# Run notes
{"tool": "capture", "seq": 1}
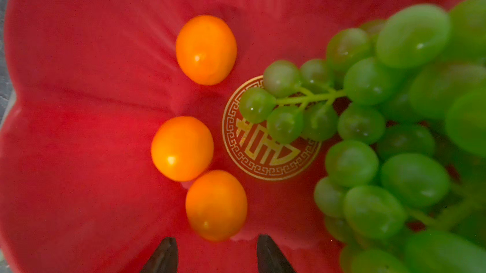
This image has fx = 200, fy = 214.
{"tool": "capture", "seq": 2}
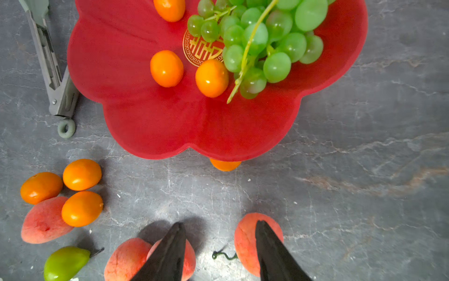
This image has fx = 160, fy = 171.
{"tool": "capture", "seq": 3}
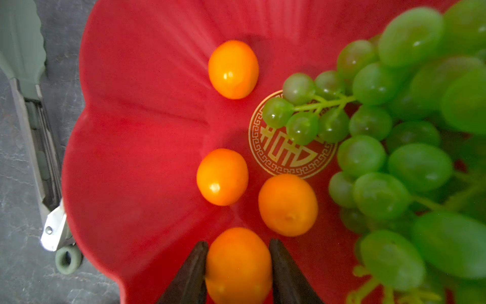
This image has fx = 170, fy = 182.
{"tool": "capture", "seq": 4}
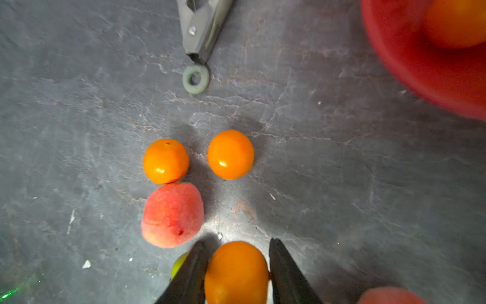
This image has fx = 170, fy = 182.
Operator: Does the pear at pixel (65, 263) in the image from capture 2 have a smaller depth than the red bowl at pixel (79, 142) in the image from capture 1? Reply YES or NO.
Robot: NO
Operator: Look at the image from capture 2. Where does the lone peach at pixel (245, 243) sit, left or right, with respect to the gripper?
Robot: right
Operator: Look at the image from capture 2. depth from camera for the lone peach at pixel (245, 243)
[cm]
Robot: approx. 12.0 cm
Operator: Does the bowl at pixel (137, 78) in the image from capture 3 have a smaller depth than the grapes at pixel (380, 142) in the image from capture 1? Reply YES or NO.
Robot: NO
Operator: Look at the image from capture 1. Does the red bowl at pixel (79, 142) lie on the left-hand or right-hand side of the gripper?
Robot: left
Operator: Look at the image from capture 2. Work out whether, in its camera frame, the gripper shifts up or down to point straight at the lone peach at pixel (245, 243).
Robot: down
